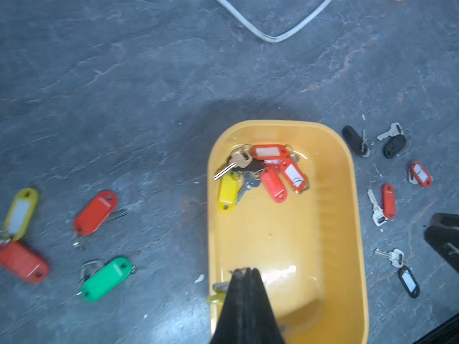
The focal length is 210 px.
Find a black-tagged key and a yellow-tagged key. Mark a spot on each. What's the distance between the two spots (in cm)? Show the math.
Black-tagged key: pixel (396, 143), depth: about 34.0 cm
Yellow-tagged key: pixel (24, 202), depth: about 20.7 cm
Difference in the image plane: about 47.2 cm
Depth difference = 34.0 - 20.7 = 13.3 cm
Straight-line distance = sqrt(difference in the image plane^2 + depth difference^2) = sqrt(47.2^2 + 13.3^2) = 49.0 cm
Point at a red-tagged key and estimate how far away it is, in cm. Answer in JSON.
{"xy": [14, 256], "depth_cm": 19.8}
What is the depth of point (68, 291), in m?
0.212
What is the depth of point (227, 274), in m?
0.248
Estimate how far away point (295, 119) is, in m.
0.303
